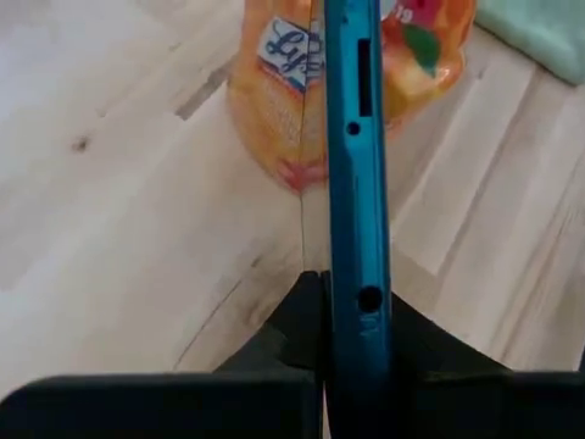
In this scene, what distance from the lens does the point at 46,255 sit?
24.5 centimetres

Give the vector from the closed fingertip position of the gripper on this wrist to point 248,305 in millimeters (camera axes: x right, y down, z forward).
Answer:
(-43, 38, 158)

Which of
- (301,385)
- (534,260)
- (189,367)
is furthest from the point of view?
(534,260)

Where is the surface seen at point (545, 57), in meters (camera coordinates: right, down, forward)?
(0.269, -0.172, 0.411)

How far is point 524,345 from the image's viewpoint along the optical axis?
1.021 feet

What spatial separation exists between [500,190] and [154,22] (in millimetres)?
326

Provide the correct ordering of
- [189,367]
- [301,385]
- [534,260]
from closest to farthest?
[301,385]
[189,367]
[534,260]

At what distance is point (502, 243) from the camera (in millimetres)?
336

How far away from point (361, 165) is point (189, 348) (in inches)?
8.57

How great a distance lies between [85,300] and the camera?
0.798 feet

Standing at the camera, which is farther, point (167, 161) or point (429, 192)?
point (429, 192)

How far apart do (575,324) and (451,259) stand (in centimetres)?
12.9

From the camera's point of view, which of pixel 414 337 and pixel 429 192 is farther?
pixel 429 192

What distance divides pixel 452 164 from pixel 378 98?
1.008 ft

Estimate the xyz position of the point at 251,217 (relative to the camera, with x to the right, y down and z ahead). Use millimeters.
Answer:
(-29, -1, 286)

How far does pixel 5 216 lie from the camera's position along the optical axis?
0.25 metres

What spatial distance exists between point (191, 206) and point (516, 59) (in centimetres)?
37.2

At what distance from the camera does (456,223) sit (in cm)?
33.0

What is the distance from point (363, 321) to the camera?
66 mm

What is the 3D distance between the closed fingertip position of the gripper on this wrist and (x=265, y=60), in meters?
0.14

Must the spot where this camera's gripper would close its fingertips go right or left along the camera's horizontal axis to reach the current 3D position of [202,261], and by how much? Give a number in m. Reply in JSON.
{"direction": "left", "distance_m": 0.073}

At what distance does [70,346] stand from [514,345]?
1.050ft

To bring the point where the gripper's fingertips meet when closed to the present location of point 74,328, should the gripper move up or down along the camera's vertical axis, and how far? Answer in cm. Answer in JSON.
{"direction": "down", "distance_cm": 4.5}

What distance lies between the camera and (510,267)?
33.0cm

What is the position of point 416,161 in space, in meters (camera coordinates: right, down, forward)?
(0.107, -0.050, 0.338)

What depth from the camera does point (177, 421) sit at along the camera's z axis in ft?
0.11

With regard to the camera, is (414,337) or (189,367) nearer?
(414,337)
